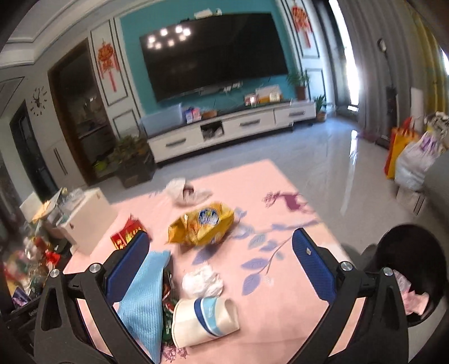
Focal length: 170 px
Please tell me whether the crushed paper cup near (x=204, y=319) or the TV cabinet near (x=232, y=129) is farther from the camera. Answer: TV cabinet
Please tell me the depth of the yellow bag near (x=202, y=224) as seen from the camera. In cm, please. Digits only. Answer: 31.7
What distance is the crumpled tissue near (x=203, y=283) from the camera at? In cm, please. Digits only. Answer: 23.3
